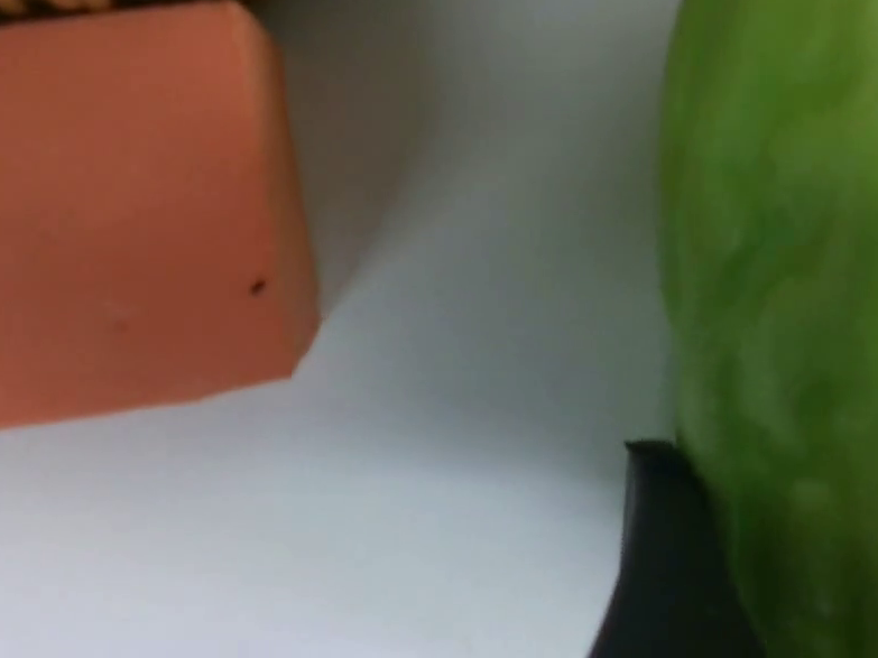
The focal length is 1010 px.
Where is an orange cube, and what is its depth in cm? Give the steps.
Location: (71, 210)
Edges: (42, 21), (100, 414)
Size in pixels = √((100 − 42)² + (414 − 21)²) = 397 px
Real size ≈ 3.3 cm
Distance = focal length × real size ÷ size in pixels = 1010 × 3.3 ÷ 397 = 8.4 cm
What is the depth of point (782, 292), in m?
0.09
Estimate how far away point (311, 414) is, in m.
0.13
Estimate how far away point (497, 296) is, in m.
0.13
